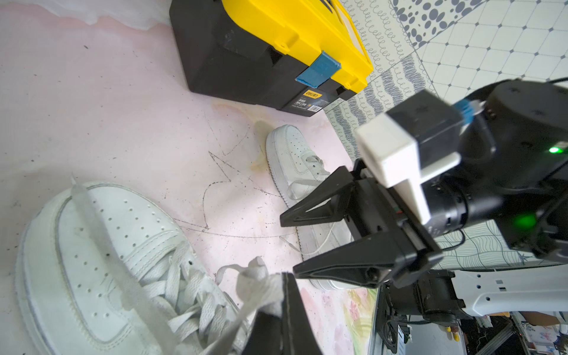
What's the z-distance of the spot at pixel (96, 36) from the camera? Tell me briefly.
Answer:
The camera is separated from the spot at pixel (96, 36) by 23.1 cm.
How far does the camera sit from the spot at pixel (153, 233)? Tell me briefly.
Answer:
The spot at pixel (153, 233) lies at roughly 15.0 cm from the camera.
From where this photo was taken, how far away is the spot at pixel (243, 288)? Tell me briefly.
Answer:
From the viewpoint of this photo, the spot at pixel (243, 288) is 7.9 cm away.
How far back from the lens is the spot at pixel (156, 312)? Tell me briefly.
Answer:
The spot at pixel (156, 312) lies at roughly 12.4 cm from the camera.
How far does the camera sit from the spot at pixel (393, 251)? Tell me briefly.
Answer:
From the lens, the spot at pixel (393, 251) is about 14.1 cm away.
What's the distance from my viewpoint to the spot at pixel (485, 263)? Tell me briefly.
Answer:
The spot at pixel (485, 263) lies at roughly 64.4 cm from the camera.
